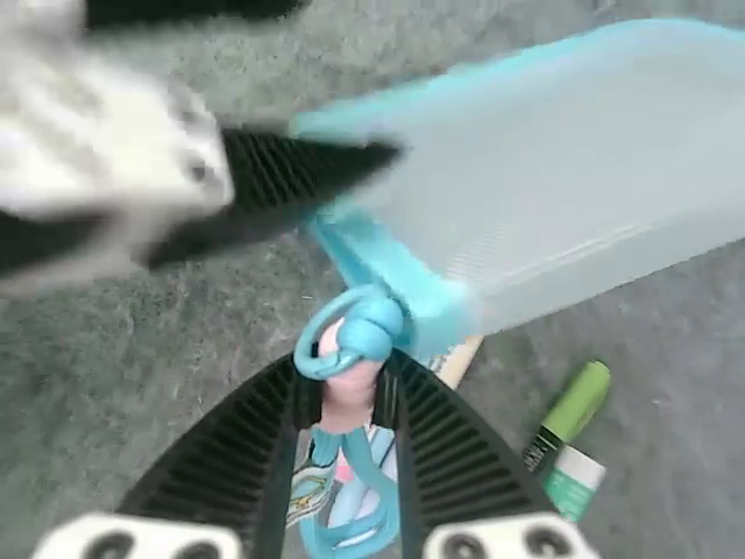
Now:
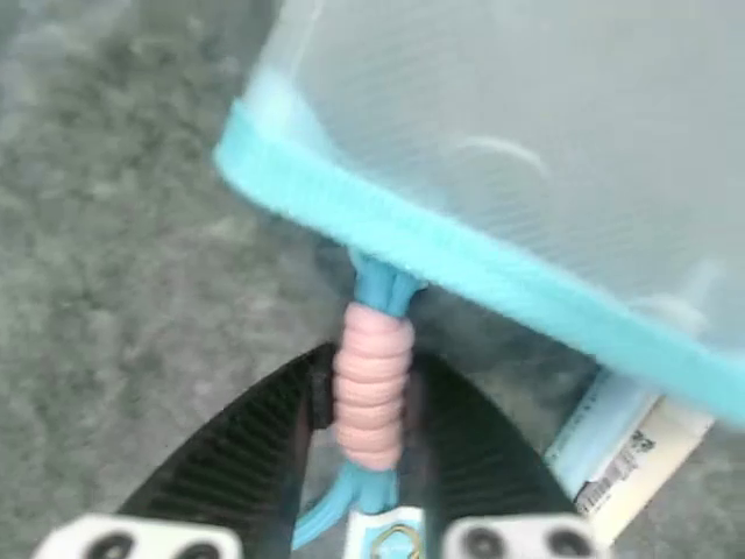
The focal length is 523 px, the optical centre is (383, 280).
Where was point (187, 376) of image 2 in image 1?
[221, 308]
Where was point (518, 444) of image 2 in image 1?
on the gripper
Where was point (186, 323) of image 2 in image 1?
[227, 277]
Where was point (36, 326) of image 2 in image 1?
[143, 275]
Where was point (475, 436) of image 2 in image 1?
on the gripper
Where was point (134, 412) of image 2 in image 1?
[186, 330]
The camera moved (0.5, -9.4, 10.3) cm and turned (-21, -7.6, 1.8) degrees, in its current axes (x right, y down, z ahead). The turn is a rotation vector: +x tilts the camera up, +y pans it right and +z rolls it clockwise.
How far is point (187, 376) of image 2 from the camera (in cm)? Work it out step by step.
In image 1: (221, 308)
Lens distortion: small
With the camera's turn undone = (221, 308) rotated by (21, 7.6, -1.8) degrees = (287, 117)
Shift in y = 117 − 376 = -259 px
Pixels from centre = 117 − 280 = -163 px
Depth = (focal length × move down − pixels from centre × move ahead) / shift = (523 × (-9.4) − (-163) × 10.3) / (-259) = (-4916.2 − (-1678.9)) / (-259) = -3237.3 / (-259) = 12.5 cm
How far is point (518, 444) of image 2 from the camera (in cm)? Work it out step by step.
In image 1: it moves with the camera, so can't triangulate
Estimated depth ≈ 9.6 cm
